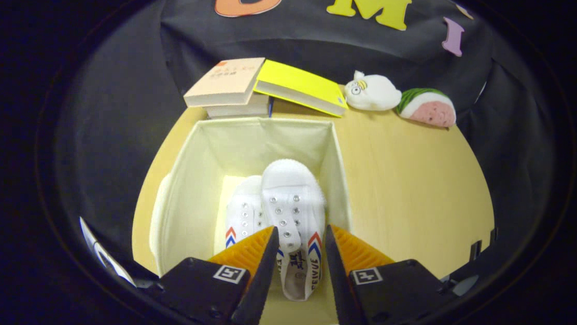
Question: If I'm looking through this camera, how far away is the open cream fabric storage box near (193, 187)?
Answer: 22 centimetres.

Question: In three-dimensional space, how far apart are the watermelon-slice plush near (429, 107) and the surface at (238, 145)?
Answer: 59 centimetres.

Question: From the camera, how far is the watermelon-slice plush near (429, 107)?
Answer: 38 centimetres.

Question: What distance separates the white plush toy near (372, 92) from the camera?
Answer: 41 centimetres.

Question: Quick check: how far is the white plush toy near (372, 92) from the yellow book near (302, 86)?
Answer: 21 centimetres.

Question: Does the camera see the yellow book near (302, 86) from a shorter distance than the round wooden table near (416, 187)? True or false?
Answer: False.

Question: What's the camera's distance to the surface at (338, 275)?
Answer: 8 centimetres.

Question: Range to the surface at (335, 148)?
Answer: 19 centimetres.

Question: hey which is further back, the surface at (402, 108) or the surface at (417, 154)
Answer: The surface at (402, 108).

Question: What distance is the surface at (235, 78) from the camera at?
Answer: 36 centimetres.

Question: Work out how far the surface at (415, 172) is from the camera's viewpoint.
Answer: 34 centimetres.

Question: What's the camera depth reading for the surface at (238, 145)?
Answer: 26 centimetres.

